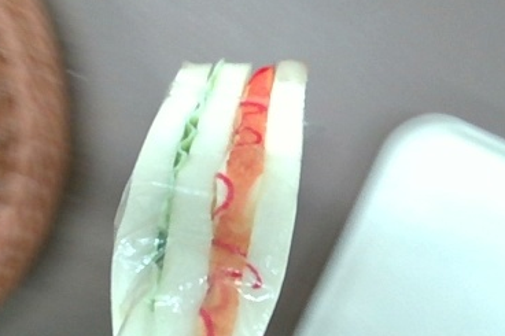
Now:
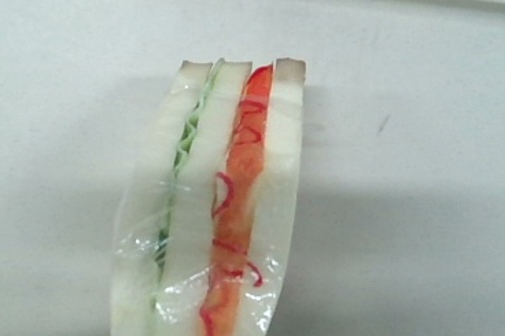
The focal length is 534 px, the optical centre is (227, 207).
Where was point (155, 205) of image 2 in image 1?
moved
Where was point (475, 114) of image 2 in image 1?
out of view
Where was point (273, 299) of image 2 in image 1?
moved
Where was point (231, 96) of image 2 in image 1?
moved
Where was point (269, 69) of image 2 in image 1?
moved
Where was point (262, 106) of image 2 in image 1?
moved
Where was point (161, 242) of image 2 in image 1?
moved
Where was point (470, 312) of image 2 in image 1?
out of view
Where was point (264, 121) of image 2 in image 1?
moved
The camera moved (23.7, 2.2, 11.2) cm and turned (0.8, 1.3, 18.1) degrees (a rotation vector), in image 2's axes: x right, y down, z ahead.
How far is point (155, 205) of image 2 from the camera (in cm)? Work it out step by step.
Match in image 1: it moved, so can't triangulate
Estimated depth ≈ 13.9 cm
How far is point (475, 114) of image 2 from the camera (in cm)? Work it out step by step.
Match in image 1: out of view, so can't triangulate
Estimated depth ≈ 24.3 cm
